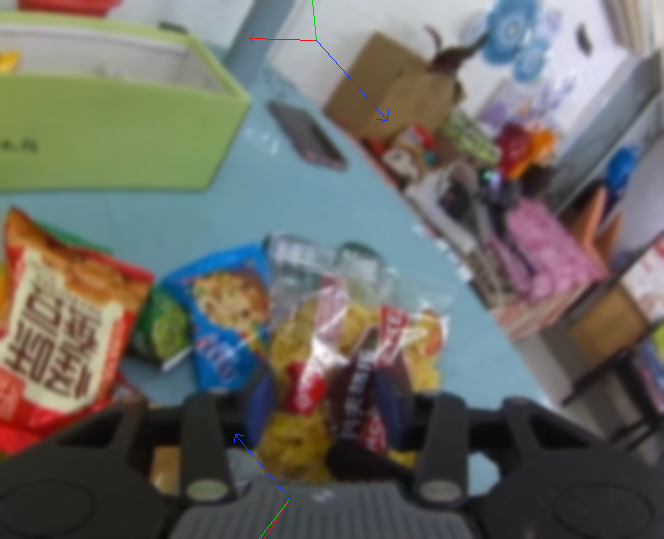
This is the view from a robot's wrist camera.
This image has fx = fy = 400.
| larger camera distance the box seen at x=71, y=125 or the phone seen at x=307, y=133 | the phone |
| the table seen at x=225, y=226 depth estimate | 12.3 in |
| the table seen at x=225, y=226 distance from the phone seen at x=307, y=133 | 10.6 in |
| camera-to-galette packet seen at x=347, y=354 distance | 5.3 in |
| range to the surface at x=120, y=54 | 12.3 in |
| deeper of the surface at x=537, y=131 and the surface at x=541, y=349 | the surface at x=541, y=349 |
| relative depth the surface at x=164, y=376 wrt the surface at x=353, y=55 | -27.0 in |
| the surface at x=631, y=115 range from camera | 82.4 in |
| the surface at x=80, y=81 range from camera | 7.4 in |
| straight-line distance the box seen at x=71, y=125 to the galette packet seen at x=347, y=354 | 8.9 in |
